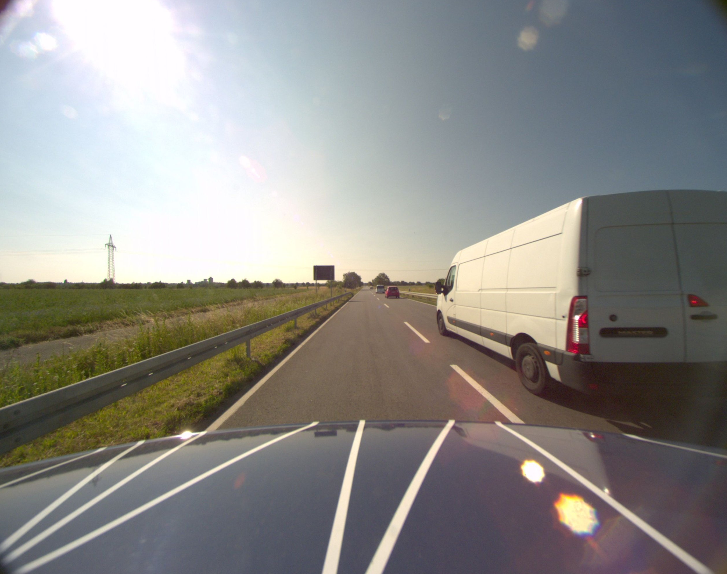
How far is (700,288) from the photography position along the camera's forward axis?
1.73m

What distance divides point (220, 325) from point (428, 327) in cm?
732

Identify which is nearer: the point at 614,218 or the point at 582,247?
the point at 614,218

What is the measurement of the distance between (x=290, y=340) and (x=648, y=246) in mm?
7937

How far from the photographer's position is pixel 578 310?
2693 mm

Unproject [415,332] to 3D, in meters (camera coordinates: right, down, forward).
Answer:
(1.82, 1.59, 9.28)

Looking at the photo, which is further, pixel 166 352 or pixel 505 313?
pixel 166 352

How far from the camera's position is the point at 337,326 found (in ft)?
36.8

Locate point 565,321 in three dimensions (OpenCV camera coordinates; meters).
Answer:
(2.15, 0.37, 2.82)

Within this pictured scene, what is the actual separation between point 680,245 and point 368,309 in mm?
17156

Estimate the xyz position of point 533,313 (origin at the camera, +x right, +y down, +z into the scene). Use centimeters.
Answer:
(216, 34, 338)

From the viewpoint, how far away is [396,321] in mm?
12171

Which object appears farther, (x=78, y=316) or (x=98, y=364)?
(x=78, y=316)

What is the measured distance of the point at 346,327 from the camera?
35.1 ft

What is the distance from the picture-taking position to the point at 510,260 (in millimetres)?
4090

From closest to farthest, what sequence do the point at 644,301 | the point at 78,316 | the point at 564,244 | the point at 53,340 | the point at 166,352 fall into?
the point at 644,301 → the point at 564,244 → the point at 166,352 → the point at 53,340 → the point at 78,316

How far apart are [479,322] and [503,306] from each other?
0.96 metres

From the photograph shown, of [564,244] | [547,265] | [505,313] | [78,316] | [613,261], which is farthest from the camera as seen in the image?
[78,316]

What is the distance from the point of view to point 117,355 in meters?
5.51

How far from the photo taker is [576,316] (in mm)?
2696

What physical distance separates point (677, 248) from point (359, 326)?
952 cm

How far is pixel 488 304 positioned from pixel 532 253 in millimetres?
1364

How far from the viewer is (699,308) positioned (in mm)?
1736
